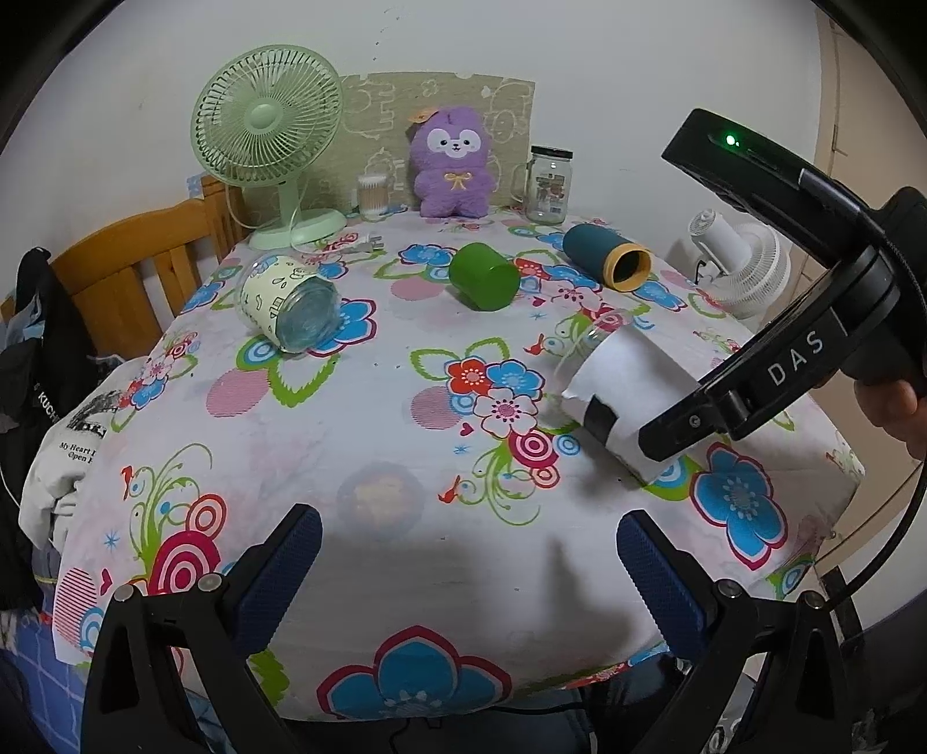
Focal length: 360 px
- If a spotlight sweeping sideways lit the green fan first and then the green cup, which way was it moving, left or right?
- right
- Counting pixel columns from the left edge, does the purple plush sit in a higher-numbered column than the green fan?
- yes
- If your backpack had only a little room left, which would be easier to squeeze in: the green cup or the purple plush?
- the green cup
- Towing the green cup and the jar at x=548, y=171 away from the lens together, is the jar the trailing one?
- no
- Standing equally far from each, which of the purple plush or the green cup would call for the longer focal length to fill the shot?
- the green cup
